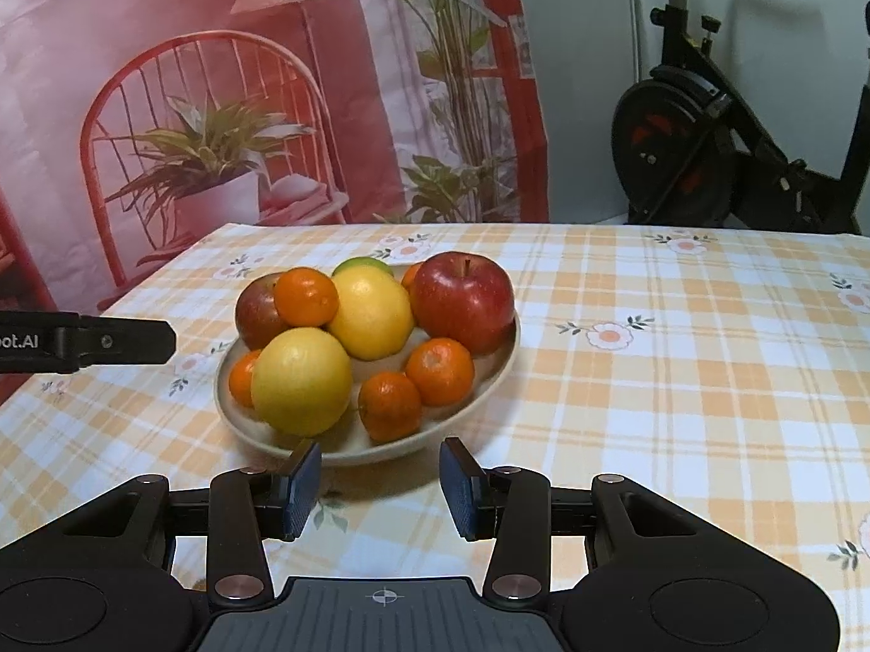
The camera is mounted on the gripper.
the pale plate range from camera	26 cm
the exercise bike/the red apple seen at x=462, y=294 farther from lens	the exercise bike
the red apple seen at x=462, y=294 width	6 cm
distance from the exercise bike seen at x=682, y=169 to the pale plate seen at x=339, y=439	123 cm
